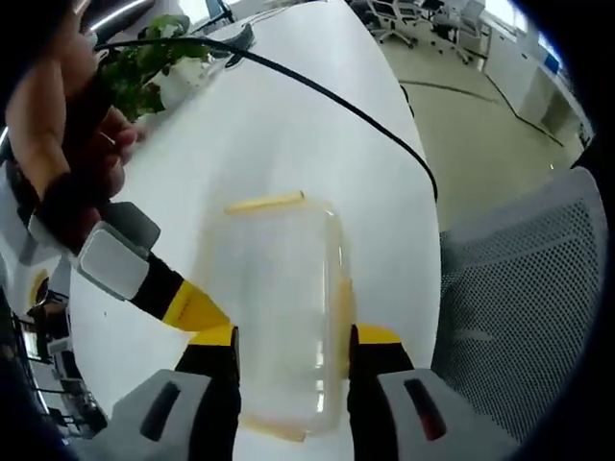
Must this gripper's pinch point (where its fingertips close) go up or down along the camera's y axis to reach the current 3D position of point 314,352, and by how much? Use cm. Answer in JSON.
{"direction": "down", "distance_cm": 5.8}

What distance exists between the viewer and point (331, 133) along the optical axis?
0.23 meters

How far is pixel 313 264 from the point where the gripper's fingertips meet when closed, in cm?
7.4

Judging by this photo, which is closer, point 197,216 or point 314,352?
point 314,352

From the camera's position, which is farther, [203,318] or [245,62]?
[245,62]

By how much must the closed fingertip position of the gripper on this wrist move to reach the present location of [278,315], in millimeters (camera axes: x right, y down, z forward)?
(-21, 30, 61)

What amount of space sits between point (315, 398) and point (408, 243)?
0.18m

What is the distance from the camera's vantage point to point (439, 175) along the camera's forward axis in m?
0.91

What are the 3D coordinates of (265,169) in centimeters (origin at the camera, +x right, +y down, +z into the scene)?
(-4.6, -7.9, 24.4)

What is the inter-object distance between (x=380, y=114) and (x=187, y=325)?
0.979ft

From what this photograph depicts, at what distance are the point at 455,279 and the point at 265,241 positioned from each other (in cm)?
20.3

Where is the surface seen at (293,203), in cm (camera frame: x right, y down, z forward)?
(-0.9, -3.2, 21.9)

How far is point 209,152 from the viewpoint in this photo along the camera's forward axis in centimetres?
29.0

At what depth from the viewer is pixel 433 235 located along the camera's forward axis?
0.553ft

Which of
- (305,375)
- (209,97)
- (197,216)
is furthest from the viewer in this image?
(209,97)

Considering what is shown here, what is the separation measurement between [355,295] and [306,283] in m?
0.05

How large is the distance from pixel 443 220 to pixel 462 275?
2.971ft

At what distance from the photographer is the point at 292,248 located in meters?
0.20

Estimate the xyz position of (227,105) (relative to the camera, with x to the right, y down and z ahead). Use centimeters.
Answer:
(-14.8, -25.1, 32.5)

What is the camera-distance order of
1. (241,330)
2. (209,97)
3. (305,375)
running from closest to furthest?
1. (305,375)
2. (241,330)
3. (209,97)

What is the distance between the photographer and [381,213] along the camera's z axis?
190mm

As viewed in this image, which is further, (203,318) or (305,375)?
(305,375)

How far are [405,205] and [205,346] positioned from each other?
20.3cm

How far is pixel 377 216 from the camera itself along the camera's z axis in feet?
0.62

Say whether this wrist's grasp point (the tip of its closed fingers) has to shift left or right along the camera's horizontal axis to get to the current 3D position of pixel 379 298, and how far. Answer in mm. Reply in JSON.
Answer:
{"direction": "right", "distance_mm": 72}

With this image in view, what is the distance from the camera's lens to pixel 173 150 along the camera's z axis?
335mm

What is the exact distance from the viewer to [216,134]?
11.80 inches
